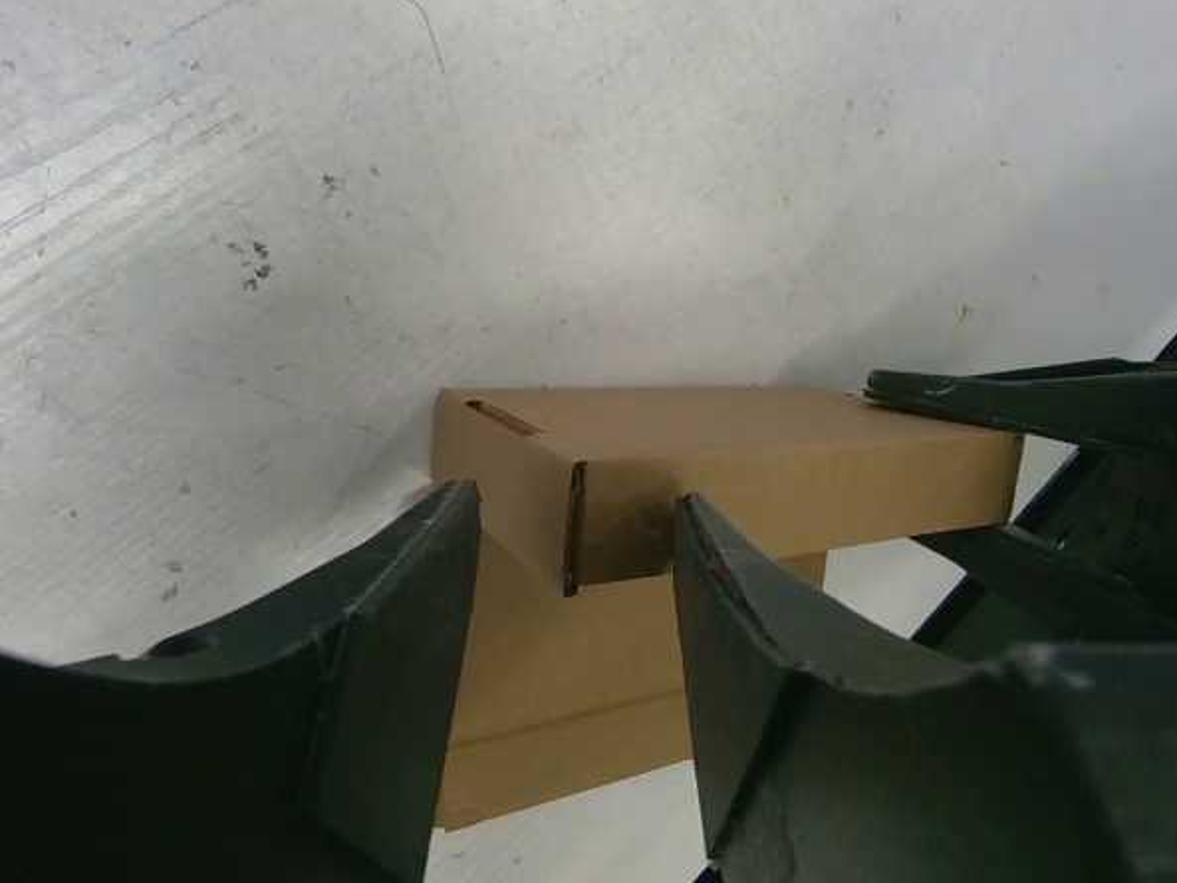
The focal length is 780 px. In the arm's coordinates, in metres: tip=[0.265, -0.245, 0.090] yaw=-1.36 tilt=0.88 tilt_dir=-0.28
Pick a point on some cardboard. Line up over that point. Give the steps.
Cardboard: at (584, 471)
Going straight down, the gripper lands at: (573, 505)
Error right in the image ≈ 0.000 m
Error up in the image ≈ 0.007 m
Image right, in the arm's axes = (cos(yaw), sin(yaw)) = (cos(-1.36), sin(-1.36)) = (0.209, -0.978)
Image up, in the arm's axes = (-sin(yaw), cos(yaw)) = (0.978, 0.209)
Move = error right · image right + error up · image up = 0.000 · (0.209, -0.978) + 0.007 · (0.978, 0.209) = (0.007, 0.001) m
Target = tip + move = (0.265, -0.245) + (0.007, 0.001) = (0.272, -0.244) m
Distance to move = √(0.007² + 0.001²) = 0.007 m
Already lined up (within 0.02 m)? 0.007 < 0.02, so yes
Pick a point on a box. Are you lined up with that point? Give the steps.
Box: at (570, 693)
Going straight down, the gripper lands at: (573, 505)
Error right in the image ≈ 0.039 m
Error up in the image ≈ -0.083 m
Image right, in the arm's axes = (cos(yaw), sin(yaw)) = (cos(-1.36), sin(-1.36)) = (0.209, -0.978)
Image up, in the arm's axes = (-sin(yaw), cos(yaw)) = (0.978, 0.209)
Move = error right · image right + error up · image up = 0.039 · (0.209, -0.978) + (-0.083) · (0.978, 0.209) = (-0.073, -0.055) m
Target = tip + move = (0.265, -0.245) + (-0.073, -0.055) = (0.192, -0.300) m
Distance to move = √((-0.073)² + (-0.055)²) = 0.091 m
Lined up (within 0.02 m)? 0.091 ≥ 0.02, so no
